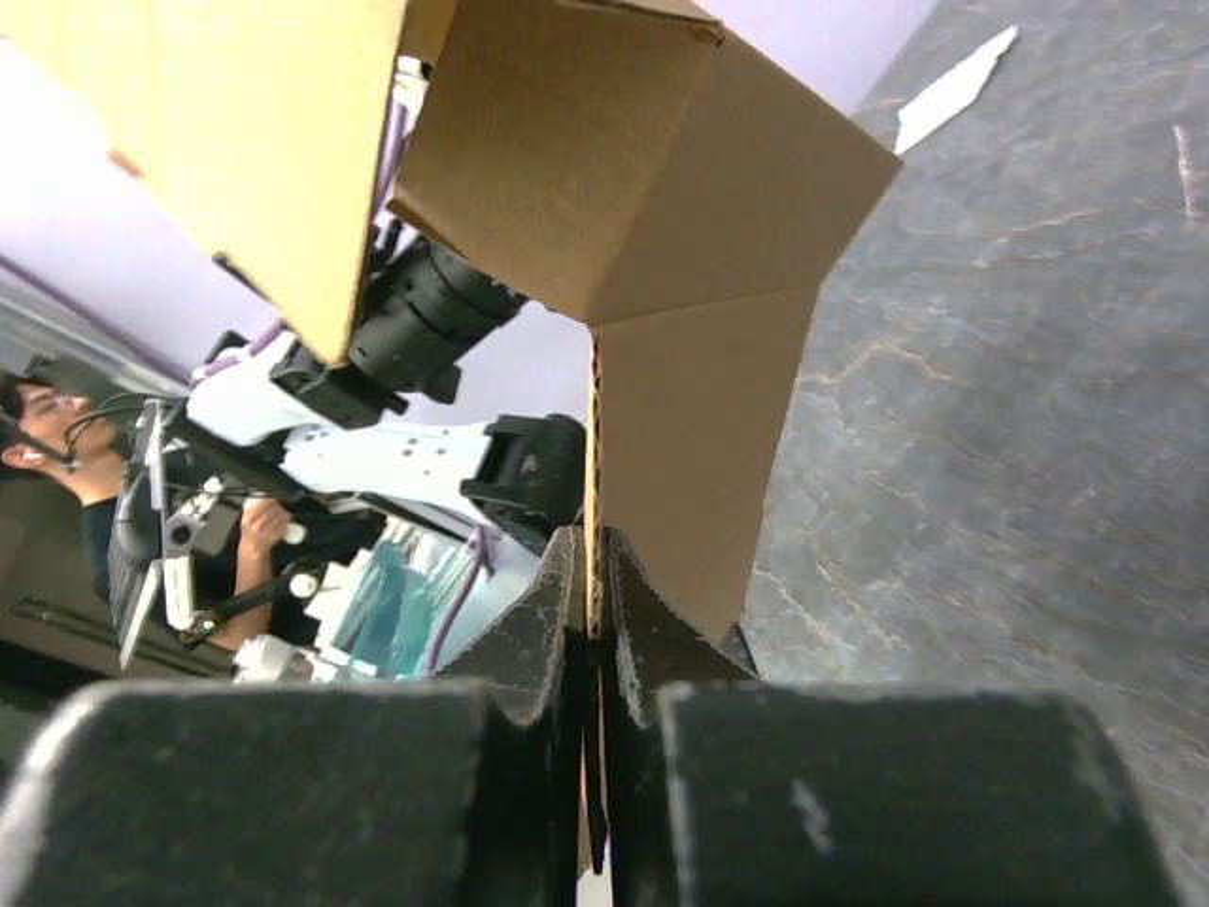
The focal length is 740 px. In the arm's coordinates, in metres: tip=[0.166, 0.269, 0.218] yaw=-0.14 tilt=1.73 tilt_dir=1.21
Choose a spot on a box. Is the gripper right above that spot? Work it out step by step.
Box: pixel (611, 152)
Where the gripper would land: (1146, 850)
Offset right in the image ≈ 0.057 m (as if seen from straight overhead; perspective puts the point's pixel left of the landing spot)
Offset up in the image ≈ 0.035 m
Image right, in the arm's axes = (cos(yaw), sin(yaw)) = (cos(-0.14), sin(-0.14)) = (0.990, -0.140)
Image up, in the arm's axes = (-sin(yaw), cos(yaw)) = (0.140, 0.990)
Move = offset right × image right + offset up × image up = 0.057 × (0.990, -0.140) + 0.035 × (0.140, 0.990) = (0.061, 0.027) m
New position = tip + move = (0.166, 0.269) + (0.061, 0.027) = (0.227, 0.296) m
Distance to move = √(0.061² + 0.027²) = 0.067 m
Lined up (within 0.02 m)? 0.067 ≥ 0.02, so no
